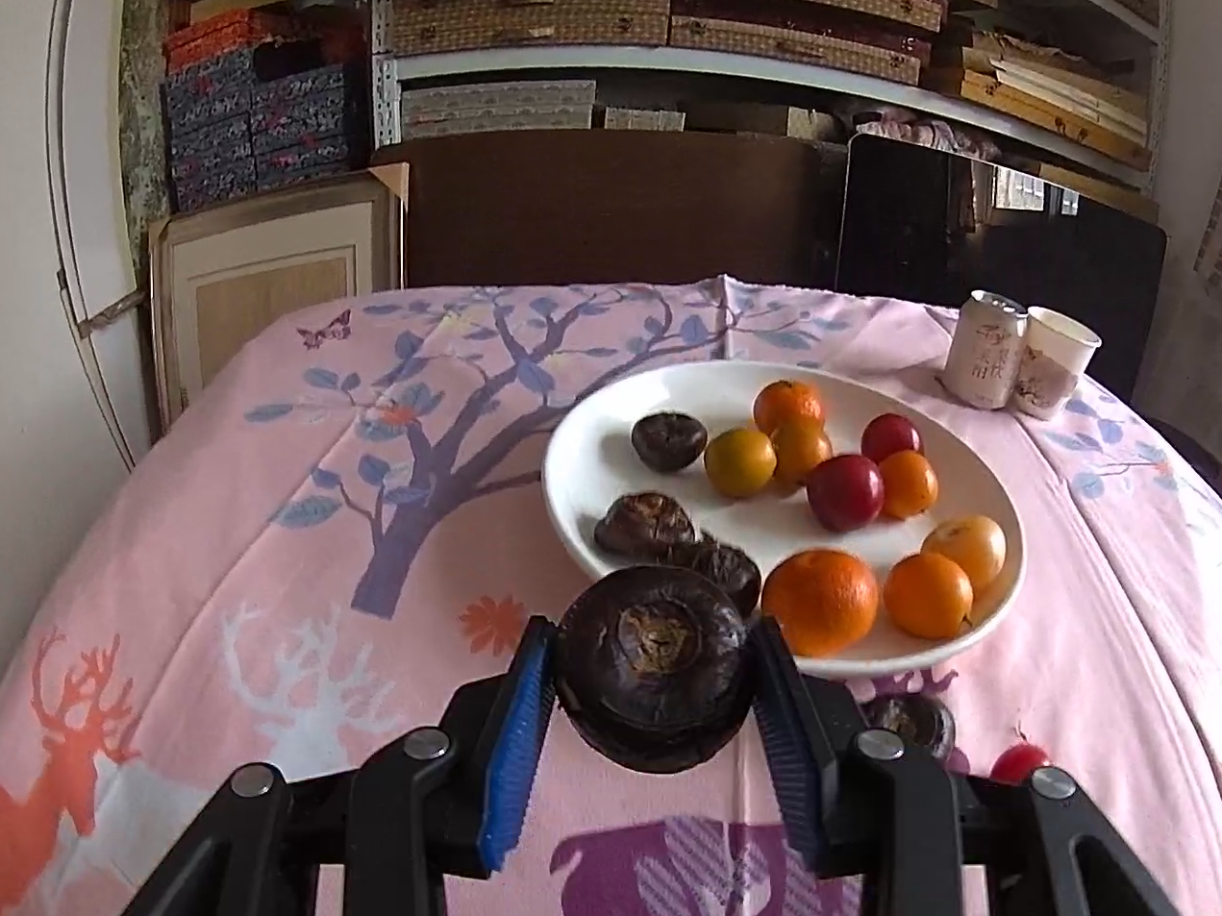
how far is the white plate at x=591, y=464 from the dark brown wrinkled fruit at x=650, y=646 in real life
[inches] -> 8.7
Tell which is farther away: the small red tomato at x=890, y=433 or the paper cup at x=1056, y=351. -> paper cup
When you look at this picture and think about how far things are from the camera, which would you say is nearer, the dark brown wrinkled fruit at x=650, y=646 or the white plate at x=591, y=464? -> dark brown wrinkled fruit
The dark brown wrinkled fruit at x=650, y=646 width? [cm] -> 3.4
